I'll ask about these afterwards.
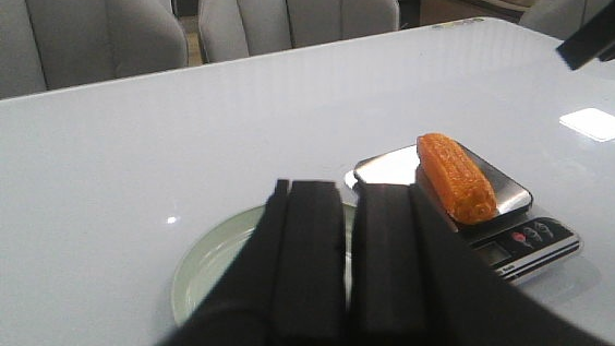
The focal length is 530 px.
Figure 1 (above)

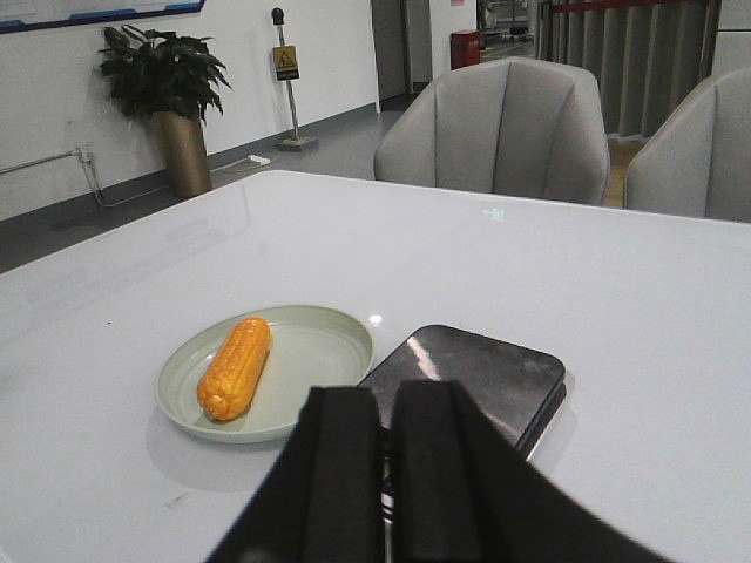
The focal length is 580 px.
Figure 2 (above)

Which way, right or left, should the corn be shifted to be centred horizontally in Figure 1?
left

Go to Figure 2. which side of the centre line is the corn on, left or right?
left

